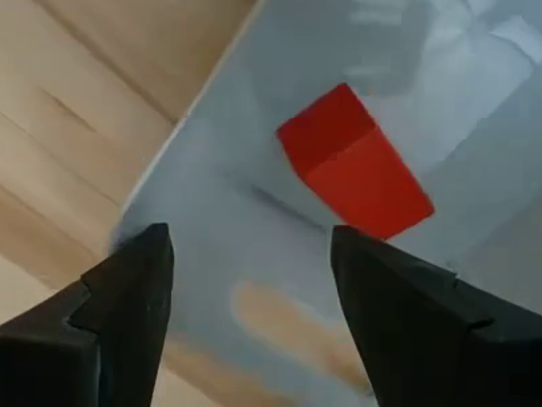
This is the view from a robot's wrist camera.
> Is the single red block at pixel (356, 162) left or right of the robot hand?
right
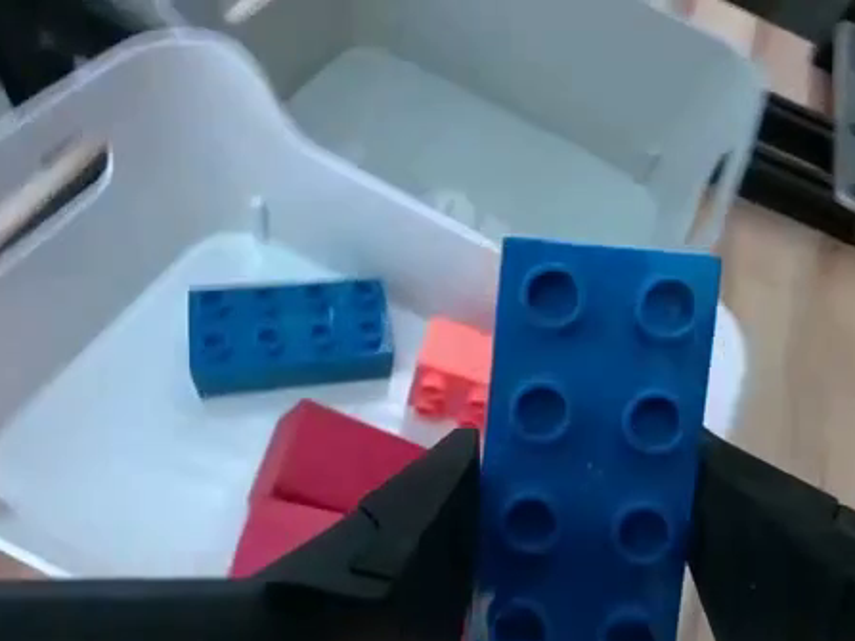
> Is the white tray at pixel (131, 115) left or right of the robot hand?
left
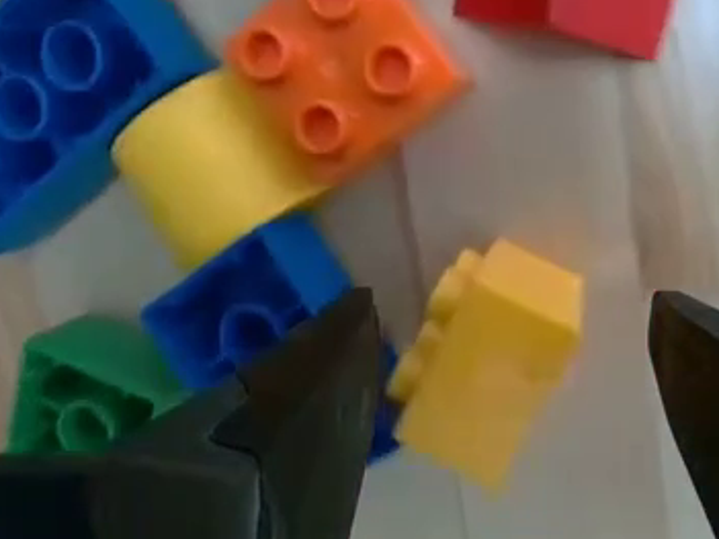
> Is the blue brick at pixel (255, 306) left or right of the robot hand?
left
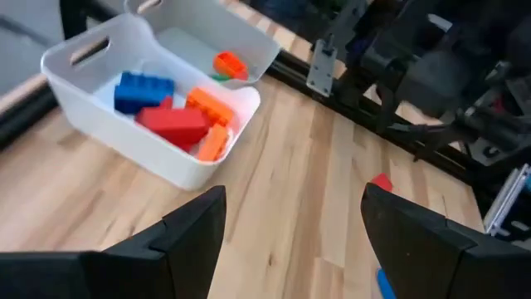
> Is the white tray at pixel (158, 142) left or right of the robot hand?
left
